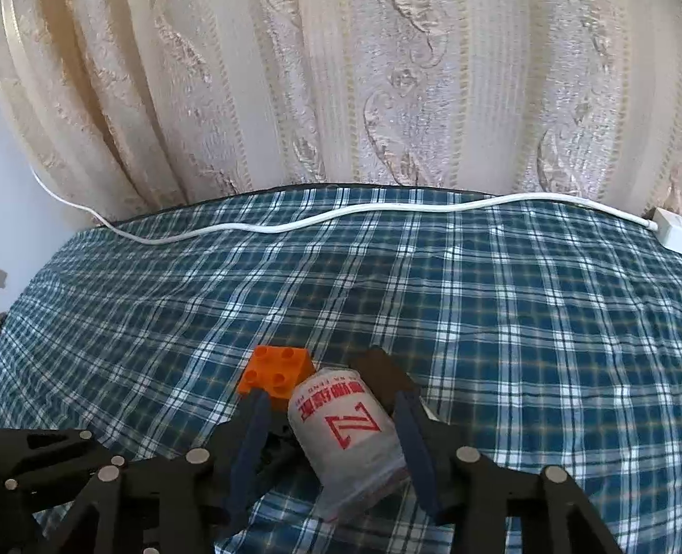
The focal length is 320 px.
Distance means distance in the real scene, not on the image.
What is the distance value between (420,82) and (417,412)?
27.0 centimetres

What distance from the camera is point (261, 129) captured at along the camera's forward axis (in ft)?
1.012

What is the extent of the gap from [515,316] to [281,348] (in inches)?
5.60

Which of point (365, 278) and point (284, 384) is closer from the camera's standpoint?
point (284, 384)

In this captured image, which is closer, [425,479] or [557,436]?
[425,479]

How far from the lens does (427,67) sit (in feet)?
0.740

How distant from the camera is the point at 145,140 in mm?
342

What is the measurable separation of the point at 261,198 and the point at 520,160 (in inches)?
11.26

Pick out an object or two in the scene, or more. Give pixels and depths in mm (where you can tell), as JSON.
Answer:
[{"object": "orange four-stud brick", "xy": [279, 375], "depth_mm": 149}, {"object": "white cable", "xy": [339, 211]}, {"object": "cream patterned curtain", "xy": [338, 94], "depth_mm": 268}]

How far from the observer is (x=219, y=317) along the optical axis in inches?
8.68

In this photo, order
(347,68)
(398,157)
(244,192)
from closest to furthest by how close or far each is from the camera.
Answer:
(347,68) < (398,157) < (244,192)

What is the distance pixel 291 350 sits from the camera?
16.0cm

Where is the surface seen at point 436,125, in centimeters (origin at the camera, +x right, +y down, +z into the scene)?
(9.0, -14.6, 26.5)

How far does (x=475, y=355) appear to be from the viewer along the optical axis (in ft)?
0.523

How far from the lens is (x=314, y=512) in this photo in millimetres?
108

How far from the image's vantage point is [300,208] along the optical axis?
328 millimetres

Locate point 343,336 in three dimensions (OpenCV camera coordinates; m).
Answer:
(0.002, 0.036, 0.187)

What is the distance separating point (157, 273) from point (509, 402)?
33.1 centimetres
